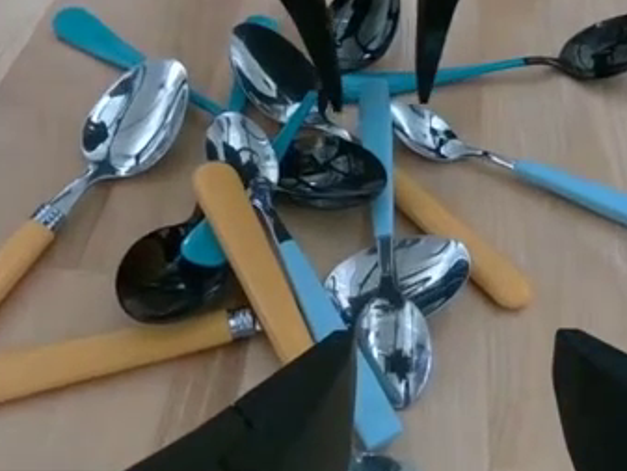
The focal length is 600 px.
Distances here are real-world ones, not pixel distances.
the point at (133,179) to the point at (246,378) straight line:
11 cm.
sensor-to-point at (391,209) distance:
26 cm.
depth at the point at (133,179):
28 cm.
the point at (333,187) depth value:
25 cm.
